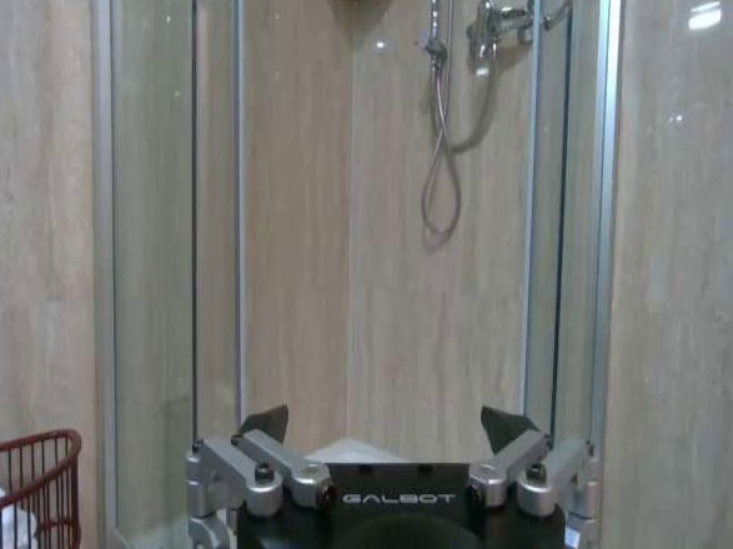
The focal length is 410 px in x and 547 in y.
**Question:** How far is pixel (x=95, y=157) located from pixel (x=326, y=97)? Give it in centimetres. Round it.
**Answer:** 75 centimetres.

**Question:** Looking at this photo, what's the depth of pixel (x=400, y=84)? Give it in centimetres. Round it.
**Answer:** 135 centimetres.

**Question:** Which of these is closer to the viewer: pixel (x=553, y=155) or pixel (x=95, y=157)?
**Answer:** Pixel (x=553, y=155).

